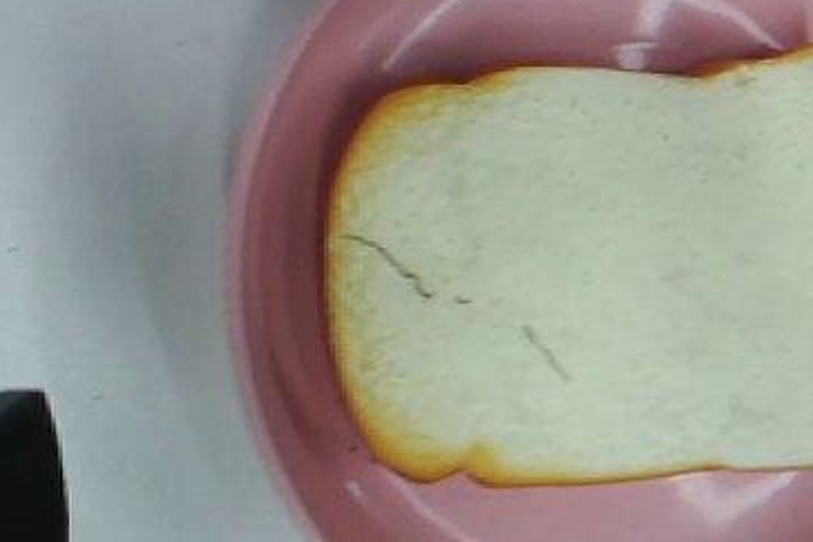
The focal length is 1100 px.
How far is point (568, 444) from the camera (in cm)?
26.4
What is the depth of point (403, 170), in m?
0.255
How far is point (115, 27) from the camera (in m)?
0.260
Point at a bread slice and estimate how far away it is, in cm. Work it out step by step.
Position in the image: (586, 275)
Edges: (571, 68), (600, 480)
Size in the image = sqrt((600 - 571)**2 + (480 - 68)**2) = 413 px
Actual size ~ 10.0 cm
Distance = focal length * actual size / size in the image = 1100 * 10.0 / 413 = 26.6 cm
